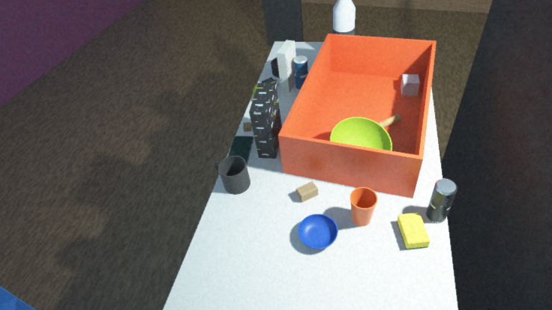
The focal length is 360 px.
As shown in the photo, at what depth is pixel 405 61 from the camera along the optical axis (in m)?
1.402

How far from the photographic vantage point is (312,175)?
3.762 ft

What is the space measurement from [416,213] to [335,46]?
2.523 ft

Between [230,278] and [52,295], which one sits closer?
[230,278]

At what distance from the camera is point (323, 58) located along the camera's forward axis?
1.392 m

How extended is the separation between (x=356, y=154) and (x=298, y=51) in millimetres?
842

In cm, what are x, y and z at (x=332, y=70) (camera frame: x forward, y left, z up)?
(154.0, -24.1, 36.2)

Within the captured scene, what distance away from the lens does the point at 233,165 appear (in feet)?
3.857

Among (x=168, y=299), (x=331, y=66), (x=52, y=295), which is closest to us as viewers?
(x=168, y=299)

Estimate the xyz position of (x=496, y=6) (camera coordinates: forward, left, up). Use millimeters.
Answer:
(1390, -848, 571)

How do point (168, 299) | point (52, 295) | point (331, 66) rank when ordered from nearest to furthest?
point (168, 299) < point (331, 66) < point (52, 295)

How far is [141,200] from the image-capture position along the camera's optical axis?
224.3cm

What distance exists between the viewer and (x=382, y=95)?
4.588 ft

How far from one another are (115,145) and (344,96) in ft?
6.138

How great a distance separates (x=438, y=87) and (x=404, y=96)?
1.495m

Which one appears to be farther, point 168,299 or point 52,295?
point 52,295

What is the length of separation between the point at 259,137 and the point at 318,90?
37.0 centimetres

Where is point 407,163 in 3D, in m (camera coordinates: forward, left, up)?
(0.972, -0.351, -0.023)

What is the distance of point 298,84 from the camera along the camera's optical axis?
146.4 cm

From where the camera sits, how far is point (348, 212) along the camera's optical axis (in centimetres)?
105.8

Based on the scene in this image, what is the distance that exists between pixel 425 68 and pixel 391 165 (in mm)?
595

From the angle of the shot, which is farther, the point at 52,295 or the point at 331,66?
the point at 52,295

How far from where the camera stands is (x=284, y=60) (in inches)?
53.98
